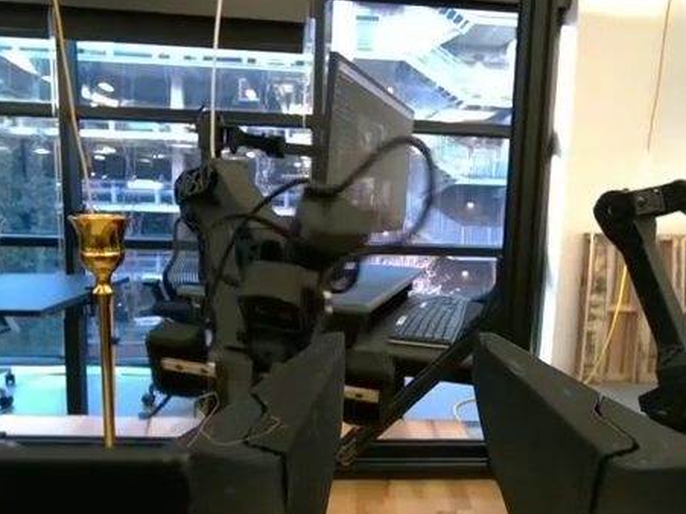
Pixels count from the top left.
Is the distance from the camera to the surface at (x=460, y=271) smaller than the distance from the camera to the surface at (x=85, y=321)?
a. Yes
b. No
b
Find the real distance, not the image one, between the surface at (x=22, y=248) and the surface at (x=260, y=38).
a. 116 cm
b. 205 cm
b
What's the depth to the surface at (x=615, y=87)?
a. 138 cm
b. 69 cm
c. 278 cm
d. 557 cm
c
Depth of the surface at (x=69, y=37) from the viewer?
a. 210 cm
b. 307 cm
b
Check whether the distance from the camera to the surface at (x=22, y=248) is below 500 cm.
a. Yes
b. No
a
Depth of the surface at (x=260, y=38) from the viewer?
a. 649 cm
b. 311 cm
b
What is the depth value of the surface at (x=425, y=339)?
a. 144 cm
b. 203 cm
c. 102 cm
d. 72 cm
c
